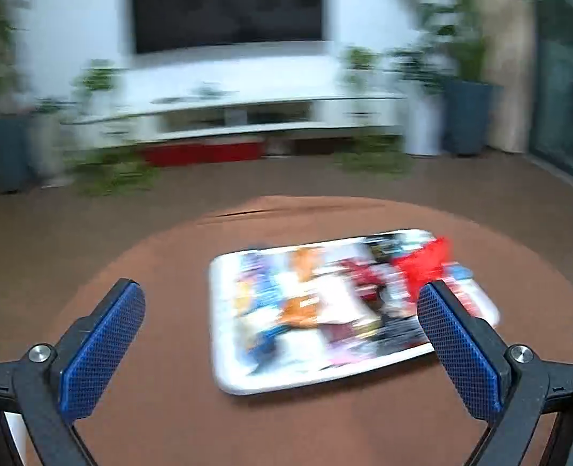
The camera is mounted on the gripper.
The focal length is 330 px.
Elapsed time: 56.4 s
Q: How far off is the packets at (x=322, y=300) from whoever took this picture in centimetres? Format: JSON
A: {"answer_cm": 31.1}
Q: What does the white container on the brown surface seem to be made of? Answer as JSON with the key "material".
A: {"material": "plastic"}
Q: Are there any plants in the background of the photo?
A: Yes, several green plants.
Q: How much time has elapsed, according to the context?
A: The elapsed time is 56.4 s.
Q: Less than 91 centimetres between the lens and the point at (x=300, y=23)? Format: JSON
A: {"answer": false}
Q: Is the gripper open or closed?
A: The gripper is open, with its two fingers spread apart.
